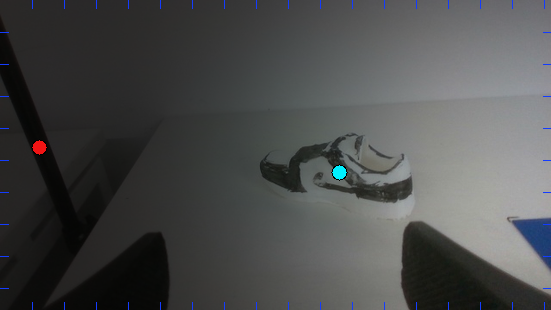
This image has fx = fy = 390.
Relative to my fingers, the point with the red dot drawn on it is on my left.
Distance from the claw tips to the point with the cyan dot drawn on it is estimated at 27 centimetres.
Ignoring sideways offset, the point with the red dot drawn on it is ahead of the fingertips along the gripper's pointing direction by 28 centimetres.
